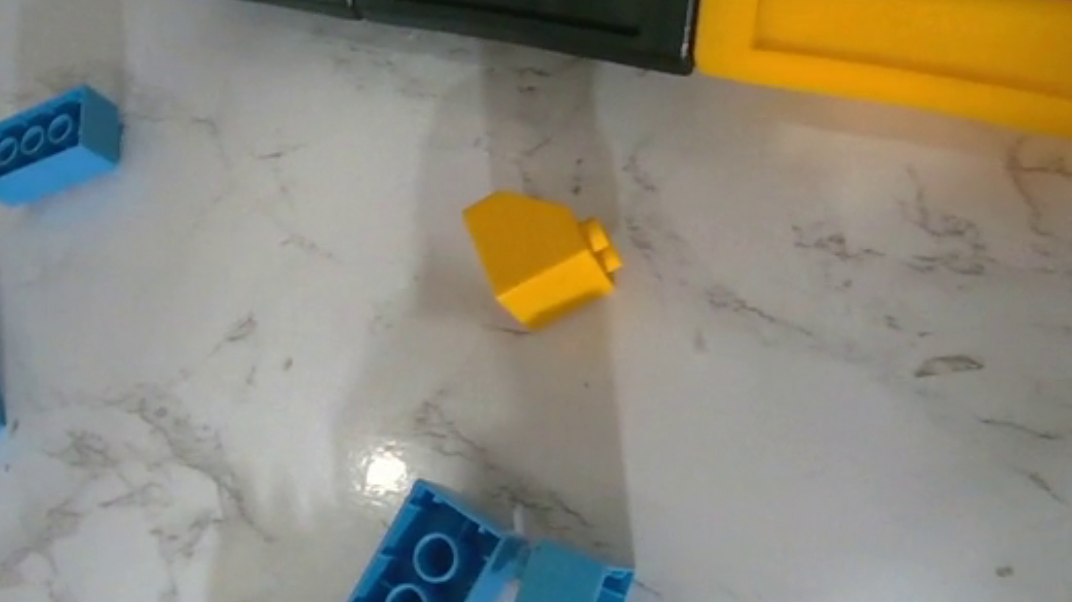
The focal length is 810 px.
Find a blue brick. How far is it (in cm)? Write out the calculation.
Position in the image: (56, 145)
Opposite edges: (30, 110), (62, 188)
Span in pixels = √((62 - 30)² + (188 - 110)²) = 84 px
True span ≈ 3.9 cm
Distance = focal length × true span / span in pixels = 810 × 3.9 / 84 = 37.6 cm
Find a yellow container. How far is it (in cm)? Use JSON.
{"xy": [798, 17], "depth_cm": 20.1}
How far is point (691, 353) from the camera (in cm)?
23.0
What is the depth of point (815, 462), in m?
0.210
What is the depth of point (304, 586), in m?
0.259
